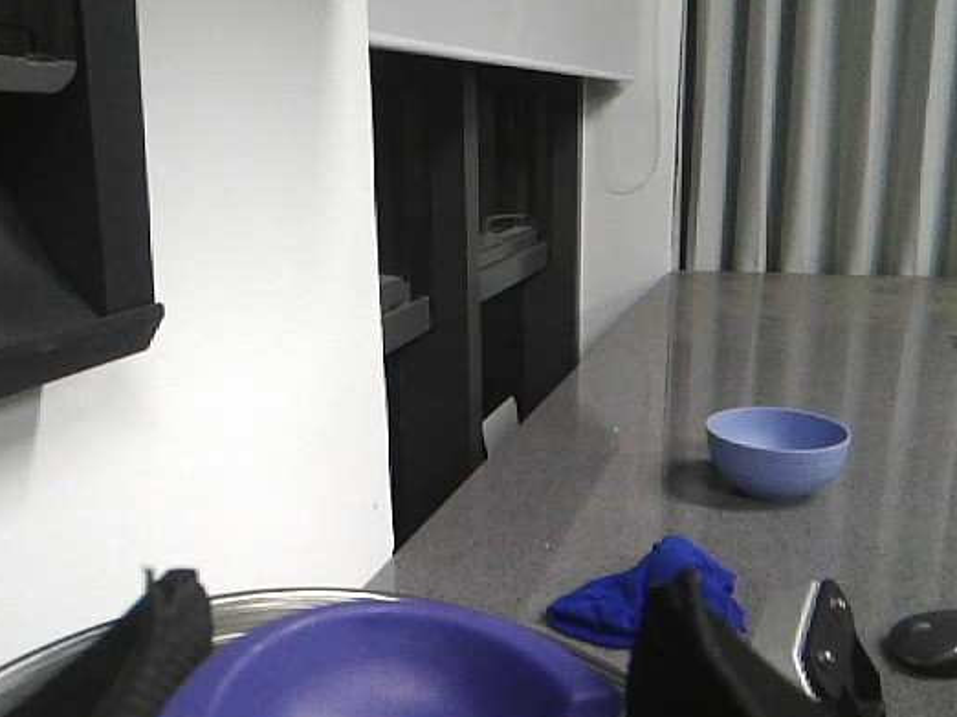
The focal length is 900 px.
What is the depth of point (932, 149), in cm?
234.8
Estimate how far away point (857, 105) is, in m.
2.41
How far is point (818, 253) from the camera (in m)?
2.56
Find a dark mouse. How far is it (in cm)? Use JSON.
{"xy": [950, 637], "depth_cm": 68.3}
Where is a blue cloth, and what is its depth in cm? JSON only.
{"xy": [631, 595], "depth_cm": 77.2}
